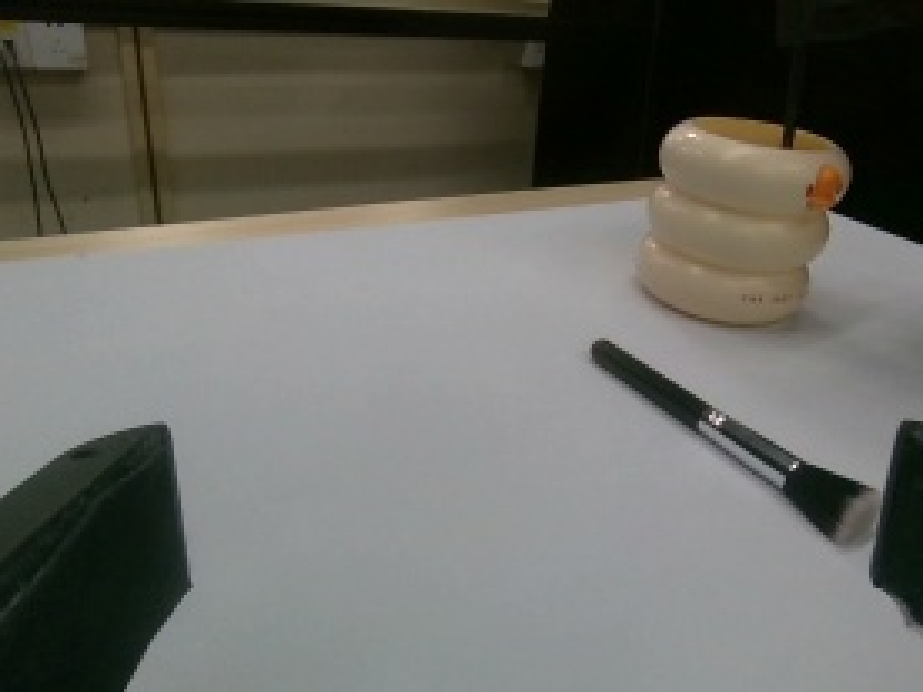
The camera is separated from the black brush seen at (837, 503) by 26.3 cm.
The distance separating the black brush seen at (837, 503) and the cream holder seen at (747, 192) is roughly 18.2 cm.
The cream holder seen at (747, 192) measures 9.5 cm across.
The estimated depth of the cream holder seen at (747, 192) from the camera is 37.3 cm.
